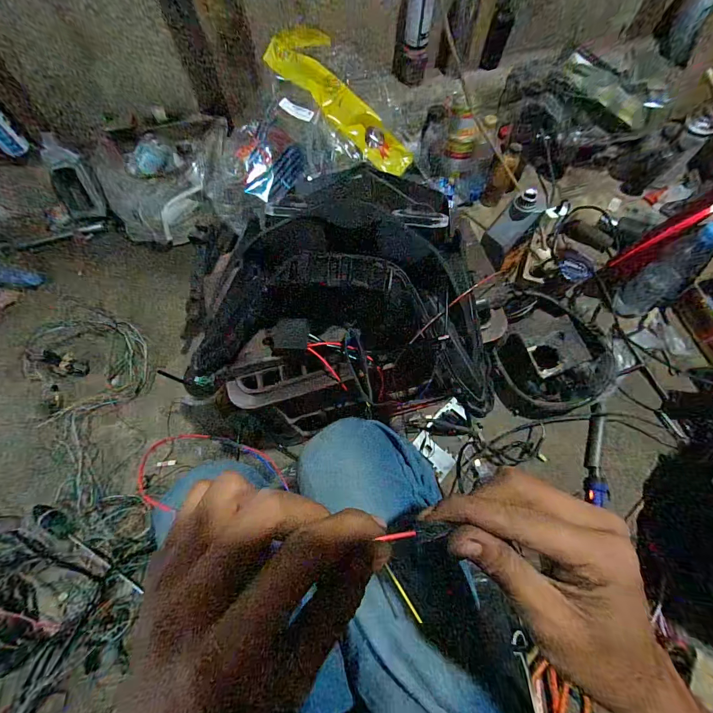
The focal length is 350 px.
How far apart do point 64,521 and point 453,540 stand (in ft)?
2.863

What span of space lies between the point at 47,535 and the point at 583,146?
1555 mm

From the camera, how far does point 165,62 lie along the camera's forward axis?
908 mm

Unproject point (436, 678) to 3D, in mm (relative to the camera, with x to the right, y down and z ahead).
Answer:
(73, 294, 322)

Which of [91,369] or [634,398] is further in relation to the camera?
[91,369]

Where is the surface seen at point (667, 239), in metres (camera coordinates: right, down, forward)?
(0.605, -0.228, 0.687)

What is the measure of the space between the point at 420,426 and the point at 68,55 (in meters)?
1.235

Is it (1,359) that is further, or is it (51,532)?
(1,359)

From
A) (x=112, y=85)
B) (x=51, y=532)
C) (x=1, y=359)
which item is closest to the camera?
(x=51, y=532)

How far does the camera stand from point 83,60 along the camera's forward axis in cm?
88.8

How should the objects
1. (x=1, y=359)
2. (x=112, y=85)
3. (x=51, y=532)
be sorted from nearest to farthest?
1. (x=51, y=532)
2. (x=112, y=85)
3. (x=1, y=359)

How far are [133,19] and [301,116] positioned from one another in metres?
0.477

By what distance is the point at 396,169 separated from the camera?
85.3cm

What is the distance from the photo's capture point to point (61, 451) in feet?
2.495

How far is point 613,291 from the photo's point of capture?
0.801 metres

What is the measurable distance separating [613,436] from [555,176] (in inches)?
28.42

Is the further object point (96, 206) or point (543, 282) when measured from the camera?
point (96, 206)

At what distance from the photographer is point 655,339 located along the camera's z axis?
77.9 cm

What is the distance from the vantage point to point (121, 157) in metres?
1.025

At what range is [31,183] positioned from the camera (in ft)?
3.308

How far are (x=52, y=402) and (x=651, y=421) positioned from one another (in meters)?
1.306

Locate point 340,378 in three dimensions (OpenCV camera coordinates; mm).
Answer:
(-22, 30, 492)

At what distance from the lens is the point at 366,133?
833 millimetres
